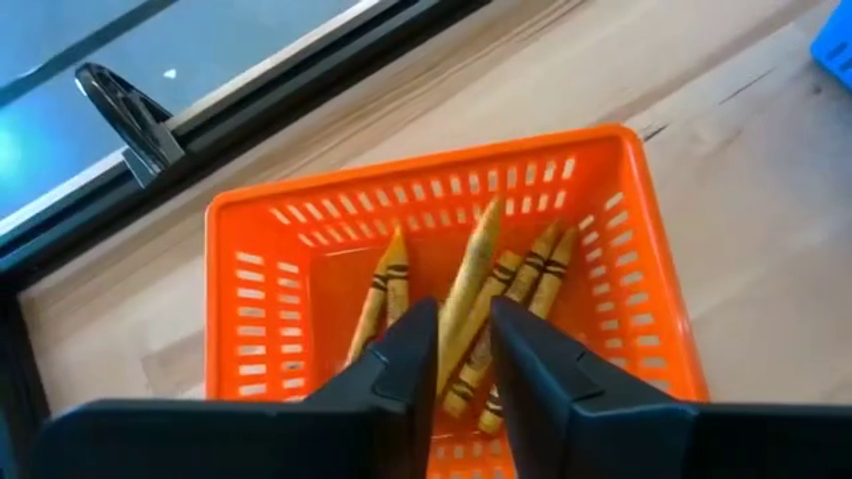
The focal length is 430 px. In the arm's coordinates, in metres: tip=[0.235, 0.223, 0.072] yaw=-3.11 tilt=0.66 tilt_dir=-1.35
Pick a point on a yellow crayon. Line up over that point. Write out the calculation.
Yellow crayon: at (471, 273)
Where the gripper would land: (478, 338)
Error right in the picture ≈ -0.001 m
Error up in the picture ≈ 0.023 m
Picture right, in the arm's axes = (cos(yaw), sin(yaw)) = (cos(-3.11), sin(-3.11)) = (-1.000, -0.032)
Picture up, in the arm's axes = (-sin(yaw), cos(yaw)) = (0.032, -1.000)
Move = error right × picture right + error up × picture up = -0.001 × (-1.000, -0.032) + 0.023 × (0.032, -1.000) = (0.002, -0.023) m
Goal = tip + move = (0.235, 0.223) + (0.002, -0.023) = (0.237, 0.200) m
Distance to move = √(0.002² + (-0.023)²) = 0.023 m
Already lined up (within 0.02 m)? 0.023 ≥ 0.02, so no
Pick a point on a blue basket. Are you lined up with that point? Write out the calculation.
Blue basket: at (832, 44)
Where the gripper would land: (478, 338)
Error right in the picture ≈ 0.154 m
Error up in the picture ≈ 0.119 m
Picture right, in the arm's axes = (cos(yaw), sin(yaw)) = (cos(-3.11), sin(-3.11)) = (-1.000, -0.032)
Picture up, in the arm's axes = (-sin(yaw), cos(yaw)) = (0.032, -1.000)
Move = error right × picture right + error up × picture up = 0.154 × (-1.000, -0.032) + 0.119 × (0.032, -1.000) = (-0.150, -0.124) m
Goal = tip + move = (0.235, 0.223) + (-0.150, -0.124) = (0.085, 0.099) m
Distance to move = √((-0.150)² + (-0.124)²) = 0.195 m
Lined up (within 0.02 m)? 0.195 ≥ 0.02, so no
